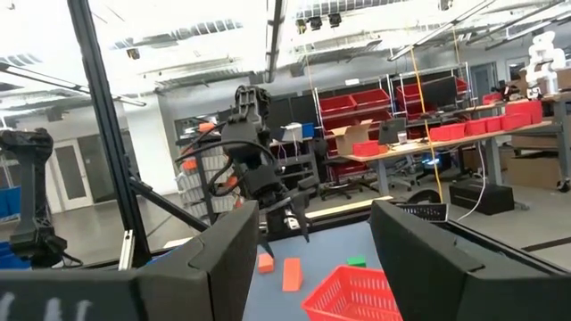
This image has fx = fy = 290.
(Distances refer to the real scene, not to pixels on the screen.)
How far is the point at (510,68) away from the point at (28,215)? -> around 5722 mm
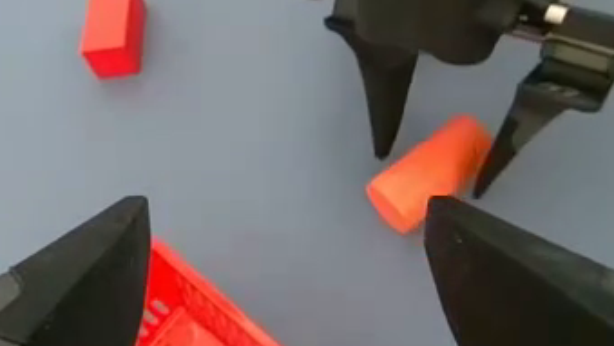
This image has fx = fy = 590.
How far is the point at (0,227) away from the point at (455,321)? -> around 303 mm
